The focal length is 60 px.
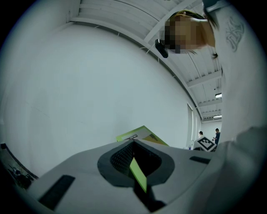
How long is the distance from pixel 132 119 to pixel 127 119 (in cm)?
6.3

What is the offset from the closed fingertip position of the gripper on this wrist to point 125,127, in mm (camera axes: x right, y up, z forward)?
(-94, -161, 547)

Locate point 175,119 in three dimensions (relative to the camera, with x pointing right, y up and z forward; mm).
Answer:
(914, -277, 1204)

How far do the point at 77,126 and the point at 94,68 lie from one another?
2.097ft

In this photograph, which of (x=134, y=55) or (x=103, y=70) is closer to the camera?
(x=103, y=70)

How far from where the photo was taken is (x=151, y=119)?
0.853 m

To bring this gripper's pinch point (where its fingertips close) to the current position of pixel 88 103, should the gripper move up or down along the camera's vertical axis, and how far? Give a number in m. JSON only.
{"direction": "up", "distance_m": 0.091}

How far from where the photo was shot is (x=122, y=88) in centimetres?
72.4

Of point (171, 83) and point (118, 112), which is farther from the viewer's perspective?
point (171, 83)

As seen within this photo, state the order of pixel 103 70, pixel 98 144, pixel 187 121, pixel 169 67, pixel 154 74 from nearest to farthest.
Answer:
pixel 98 144 → pixel 103 70 → pixel 154 74 → pixel 169 67 → pixel 187 121

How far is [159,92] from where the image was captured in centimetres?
107.0

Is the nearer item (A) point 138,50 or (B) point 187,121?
(A) point 138,50

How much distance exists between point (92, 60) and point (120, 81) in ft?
1.508

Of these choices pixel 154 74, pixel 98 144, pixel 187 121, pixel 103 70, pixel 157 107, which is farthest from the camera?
pixel 187 121

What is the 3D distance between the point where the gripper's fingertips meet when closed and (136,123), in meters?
0.632

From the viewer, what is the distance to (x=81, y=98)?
48.9 cm

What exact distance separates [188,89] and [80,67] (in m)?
2.876

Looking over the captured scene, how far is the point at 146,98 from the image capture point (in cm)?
88.0

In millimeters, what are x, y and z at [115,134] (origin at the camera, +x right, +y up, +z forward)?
(-181, -271, 590)

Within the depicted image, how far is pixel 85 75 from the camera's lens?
1.750 ft

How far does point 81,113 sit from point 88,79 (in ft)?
1.187

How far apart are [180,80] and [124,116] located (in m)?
2.064

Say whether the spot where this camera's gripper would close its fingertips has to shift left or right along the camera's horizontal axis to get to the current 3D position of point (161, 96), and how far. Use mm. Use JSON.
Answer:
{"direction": "right", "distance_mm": 513}

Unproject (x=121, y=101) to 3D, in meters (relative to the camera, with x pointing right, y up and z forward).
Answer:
(-0.136, 0.068, 0.692)

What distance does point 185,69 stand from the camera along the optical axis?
4.487 feet

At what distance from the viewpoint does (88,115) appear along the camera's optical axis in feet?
1.652

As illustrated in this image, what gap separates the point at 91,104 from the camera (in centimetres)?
53.2
